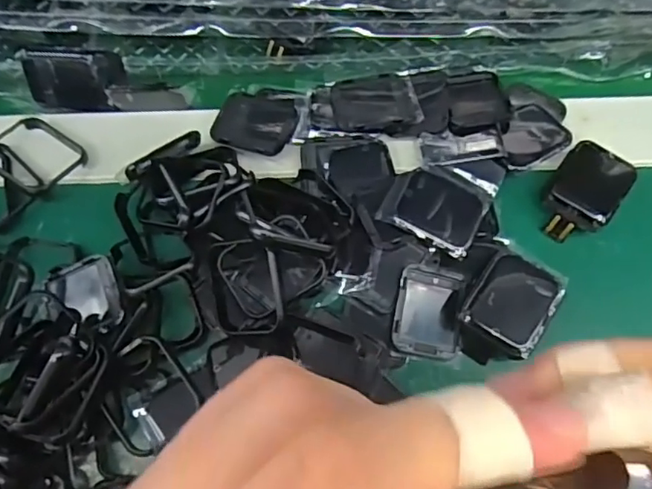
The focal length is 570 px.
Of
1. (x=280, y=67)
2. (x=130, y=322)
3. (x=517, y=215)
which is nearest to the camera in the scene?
(x=130, y=322)

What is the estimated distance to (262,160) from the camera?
0.28 meters

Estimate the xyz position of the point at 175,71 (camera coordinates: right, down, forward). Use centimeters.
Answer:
(-8.4, -9.6, 31.6)

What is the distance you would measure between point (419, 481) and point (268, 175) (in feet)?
0.71

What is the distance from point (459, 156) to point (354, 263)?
0.07 meters

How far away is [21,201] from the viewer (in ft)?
0.92

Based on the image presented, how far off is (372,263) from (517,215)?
0.265ft

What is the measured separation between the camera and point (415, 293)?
263mm

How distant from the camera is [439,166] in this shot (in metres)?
0.27

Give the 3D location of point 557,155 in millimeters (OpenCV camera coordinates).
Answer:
(114, -44, 284)

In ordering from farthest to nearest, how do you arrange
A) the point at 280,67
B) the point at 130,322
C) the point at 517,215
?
1. the point at 280,67
2. the point at 517,215
3. the point at 130,322

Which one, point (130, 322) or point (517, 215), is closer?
point (130, 322)

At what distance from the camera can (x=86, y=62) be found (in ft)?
0.95

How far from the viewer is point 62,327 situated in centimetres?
24.1

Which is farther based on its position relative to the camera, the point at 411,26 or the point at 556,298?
the point at 411,26

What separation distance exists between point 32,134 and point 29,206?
4.1 cm

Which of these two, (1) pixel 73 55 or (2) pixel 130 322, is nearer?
(2) pixel 130 322

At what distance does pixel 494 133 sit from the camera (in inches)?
11.29

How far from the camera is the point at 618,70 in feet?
1.02

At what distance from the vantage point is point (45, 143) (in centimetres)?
29.5

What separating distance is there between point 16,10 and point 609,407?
0.34 meters

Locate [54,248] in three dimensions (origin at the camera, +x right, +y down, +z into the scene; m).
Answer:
(-0.131, 0.002, 0.275)

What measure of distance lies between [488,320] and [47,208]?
22.1 centimetres
